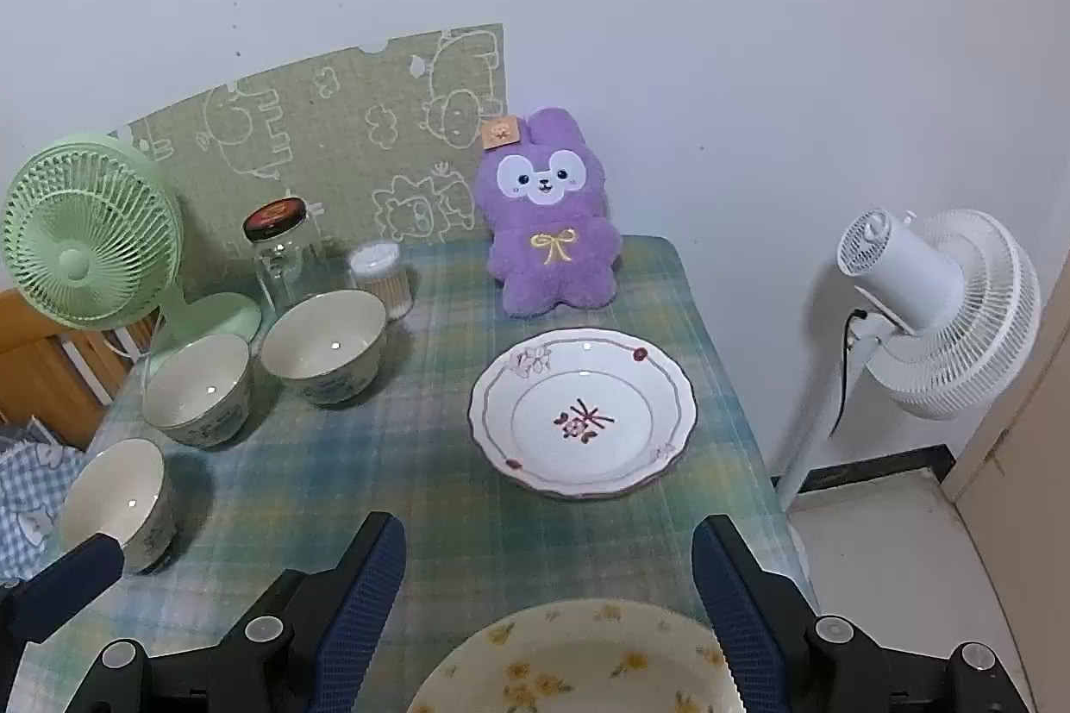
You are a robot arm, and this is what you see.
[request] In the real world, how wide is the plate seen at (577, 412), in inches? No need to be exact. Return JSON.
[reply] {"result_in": 7}
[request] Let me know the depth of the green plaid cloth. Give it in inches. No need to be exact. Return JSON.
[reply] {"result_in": 16}
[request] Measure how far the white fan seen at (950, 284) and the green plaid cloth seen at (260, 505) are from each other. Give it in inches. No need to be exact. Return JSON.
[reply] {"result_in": 30}
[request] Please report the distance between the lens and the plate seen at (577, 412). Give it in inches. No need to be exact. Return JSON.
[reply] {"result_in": 17}
